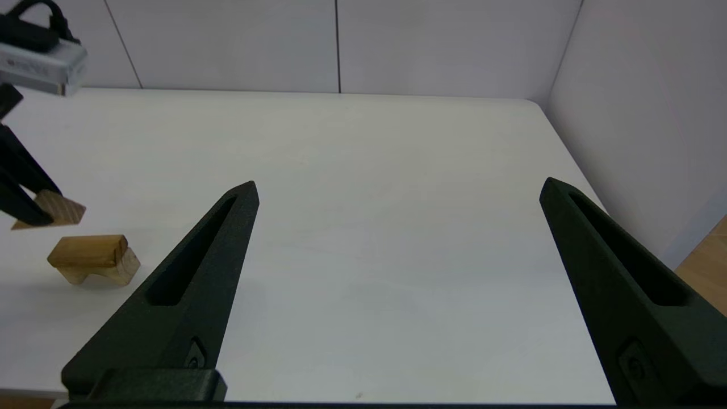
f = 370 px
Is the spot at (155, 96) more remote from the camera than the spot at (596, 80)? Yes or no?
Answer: yes
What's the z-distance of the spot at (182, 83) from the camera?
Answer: approx. 712 millimeters
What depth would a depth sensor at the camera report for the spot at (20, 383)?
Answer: approx. 300 millimeters
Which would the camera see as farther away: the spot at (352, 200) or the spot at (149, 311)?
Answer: the spot at (352, 200)
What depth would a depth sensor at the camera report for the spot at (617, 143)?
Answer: approx. 477 millimeters
